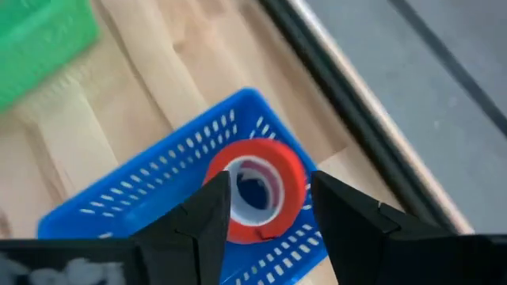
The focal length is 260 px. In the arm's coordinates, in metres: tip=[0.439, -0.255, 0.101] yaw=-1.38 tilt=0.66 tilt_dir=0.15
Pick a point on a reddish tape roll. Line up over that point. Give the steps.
Reddish tape roll: pixel (273, 157)
Going straight down, the gripper lands at: (261, 203)
Gap right in the image ≈ 0.003 m
Gap up in the image ≈ 0.023 m
Image right, in the arm's axes = (cos(yaw), sin(yaw)) = (cos(-1.38), sin(-1.38)) = (0.190, -0.982)
Image up, in the arm's axes = (-sin(yaw), cos(yaw)) = (0.982, 0.190)
Move = gap right * image right + gap up * image up = 0.003 * (0.190, -0.982) + 0.023 * (0.982, 0.190) = (0.023, 0.001) m
Goal = tip + move = (0.439, -0.255) + (0.023, 0.001) = (0.462, -0.254) m
Distance to move = sqrt(0.023^2 + 0.001^2) = 0.023 m
Lined up to begin with (within 0.02 m)? 0.023 >= 0.02, so no
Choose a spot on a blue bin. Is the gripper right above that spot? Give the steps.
Blue bin: pixel (136, 194)
Going straight down, the gripper lands at: (261, 203)
Gap right in the image ≈ -0.093 m
Gap up in the image ≈ 0.005 m
Image right, in the arm's axes = (cos(yaw), sin(yaw)) = (cos(-1.38), sin(-1.38)) = (0.190, -0.982)
Image up, in the arm's axes = (-sin(yaw), cos(yaw)) = (0.982, 0.190)
Move = gap right * image right + gap up * image up = -0.093 * (0.190, -0.982) + 0.005 * (0.982, 0.190) = (-0.013, 0.092) m
Goal = tip + move = (0.439, -0.255) + (-0.013, 0.092) = (0.426, -0.163) m
Distance to move = sqrt((-0.013)^2 + 0.092^2) = 0.093 m
Lined up (within 0.02 m)? 0.093 >= 0.02, so no
